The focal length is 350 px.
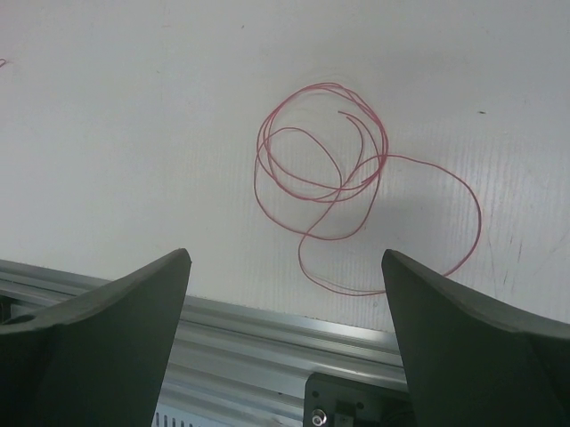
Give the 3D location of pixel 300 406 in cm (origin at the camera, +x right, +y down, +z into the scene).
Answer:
(1.4, 17.9, 32.6)

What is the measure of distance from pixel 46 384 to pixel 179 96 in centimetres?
31.8

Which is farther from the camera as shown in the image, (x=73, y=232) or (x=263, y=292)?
(x=73, y=232)

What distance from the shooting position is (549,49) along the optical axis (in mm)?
235

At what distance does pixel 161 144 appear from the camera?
350 mm

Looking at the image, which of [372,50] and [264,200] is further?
[264,200]

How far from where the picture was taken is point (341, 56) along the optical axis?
282mm

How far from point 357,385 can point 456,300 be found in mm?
249

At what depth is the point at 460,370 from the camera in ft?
0.27

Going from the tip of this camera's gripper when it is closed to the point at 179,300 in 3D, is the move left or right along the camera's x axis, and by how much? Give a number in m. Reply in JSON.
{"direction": "left", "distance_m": 0.041}

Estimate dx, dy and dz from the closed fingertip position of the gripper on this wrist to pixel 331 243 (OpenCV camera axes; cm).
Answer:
(4.1, 0.4, 15.1)

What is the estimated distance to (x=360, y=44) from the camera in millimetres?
277

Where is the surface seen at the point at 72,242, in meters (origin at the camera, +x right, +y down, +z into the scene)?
(-0.251, 0.028, 0.406)

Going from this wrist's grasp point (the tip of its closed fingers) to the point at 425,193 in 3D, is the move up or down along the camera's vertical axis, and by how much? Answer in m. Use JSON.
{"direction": "up", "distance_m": 0.037}

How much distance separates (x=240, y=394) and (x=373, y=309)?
0.16 meters

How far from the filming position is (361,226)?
0.954ft

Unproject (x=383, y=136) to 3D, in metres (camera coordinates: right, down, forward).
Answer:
(0.078, -0.065, 0.278)

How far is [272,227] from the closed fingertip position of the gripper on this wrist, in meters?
0.17

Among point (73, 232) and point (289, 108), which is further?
point (73, 232)

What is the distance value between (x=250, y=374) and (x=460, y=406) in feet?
0.95

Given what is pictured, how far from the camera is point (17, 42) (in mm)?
405

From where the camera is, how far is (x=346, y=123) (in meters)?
0.29

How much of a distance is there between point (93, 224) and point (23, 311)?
0.600 ft

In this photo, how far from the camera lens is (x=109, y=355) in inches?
3.31

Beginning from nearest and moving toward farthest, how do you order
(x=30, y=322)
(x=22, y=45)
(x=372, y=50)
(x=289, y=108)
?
(x=30, y=322), (x=372, y=50), (x=289, y=108), (x=22, y=45)

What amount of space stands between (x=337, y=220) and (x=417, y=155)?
82 millimetres

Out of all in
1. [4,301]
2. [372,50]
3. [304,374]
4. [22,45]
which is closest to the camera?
[372,50]
